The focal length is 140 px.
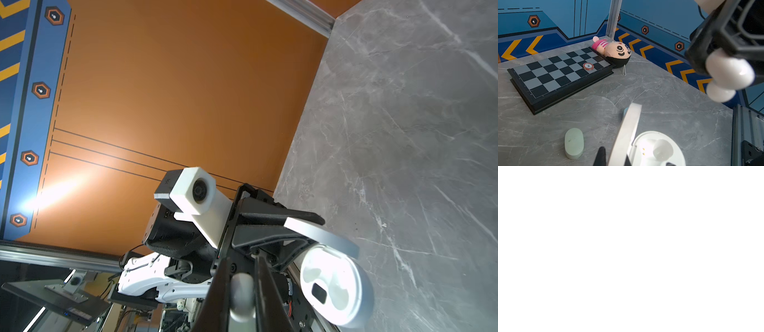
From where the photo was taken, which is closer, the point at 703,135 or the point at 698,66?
the point at 698,66

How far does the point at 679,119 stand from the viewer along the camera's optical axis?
1.576 feet

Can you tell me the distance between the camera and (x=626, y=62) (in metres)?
0.571

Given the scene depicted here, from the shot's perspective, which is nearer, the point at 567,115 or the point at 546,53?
the point at 567,115

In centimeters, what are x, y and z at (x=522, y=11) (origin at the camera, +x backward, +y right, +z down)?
(-41.3, -37.6, -23.2)

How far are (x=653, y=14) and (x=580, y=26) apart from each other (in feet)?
1.243

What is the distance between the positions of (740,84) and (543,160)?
1.102ft

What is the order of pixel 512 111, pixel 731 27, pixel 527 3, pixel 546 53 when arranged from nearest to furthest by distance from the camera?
pixel 731 27 < pixel 512 111 < pixel 527 3 < pixel 546 53

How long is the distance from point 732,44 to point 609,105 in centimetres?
38.1

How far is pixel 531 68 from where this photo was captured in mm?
381

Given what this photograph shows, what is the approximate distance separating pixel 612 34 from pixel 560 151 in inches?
28.10

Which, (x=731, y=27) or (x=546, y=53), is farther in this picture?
(x=546, y=53)

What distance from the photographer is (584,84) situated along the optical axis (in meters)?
0.439

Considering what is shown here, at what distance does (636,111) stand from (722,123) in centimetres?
54.6

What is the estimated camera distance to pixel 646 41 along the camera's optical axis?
2.539 ft

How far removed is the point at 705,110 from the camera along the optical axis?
557 mm

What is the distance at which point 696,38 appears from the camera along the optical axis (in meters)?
0.095

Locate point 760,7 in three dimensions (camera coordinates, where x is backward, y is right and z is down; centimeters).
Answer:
(-10.3, 8.5, -4.8)

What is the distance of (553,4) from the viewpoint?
1.616 feet

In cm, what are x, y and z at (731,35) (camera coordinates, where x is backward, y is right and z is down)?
(-7.8, 5.1, -2.3)

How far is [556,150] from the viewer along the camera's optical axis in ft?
0.938

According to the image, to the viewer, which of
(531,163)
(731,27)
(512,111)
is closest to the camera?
(731,27)

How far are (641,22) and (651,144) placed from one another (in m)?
0.728
